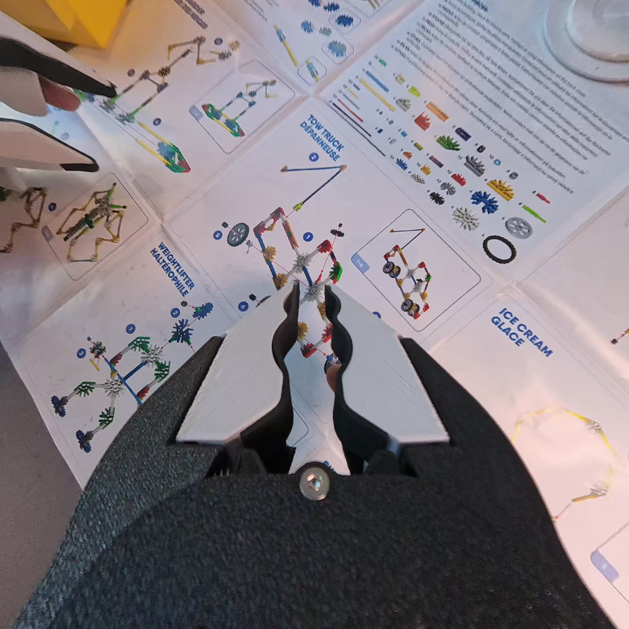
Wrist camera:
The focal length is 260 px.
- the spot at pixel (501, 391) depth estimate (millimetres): 154
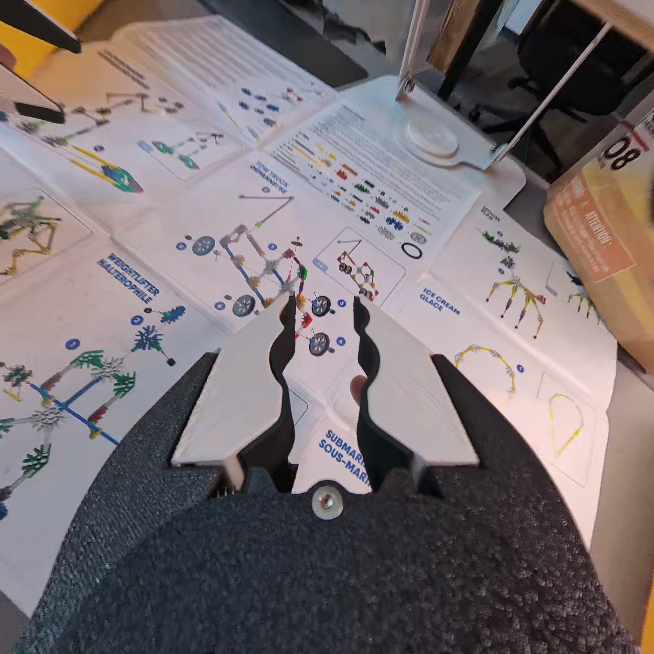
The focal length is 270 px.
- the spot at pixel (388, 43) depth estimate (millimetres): 1878
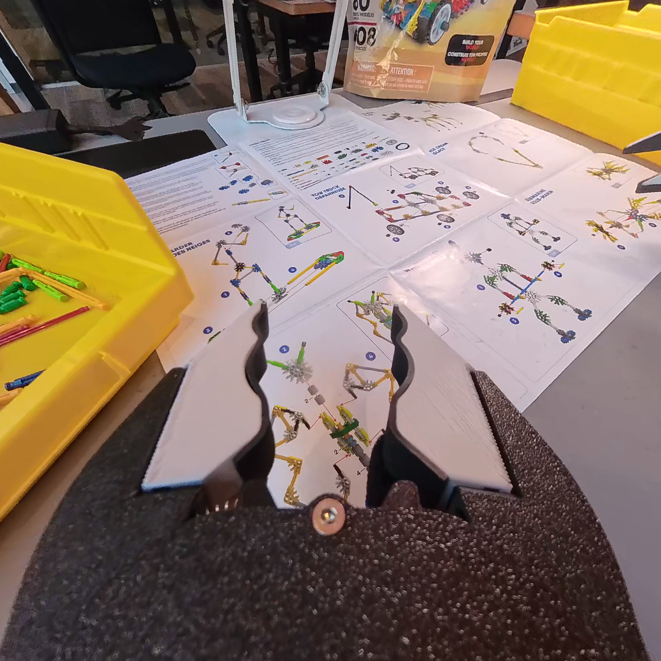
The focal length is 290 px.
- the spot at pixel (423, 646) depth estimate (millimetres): 38
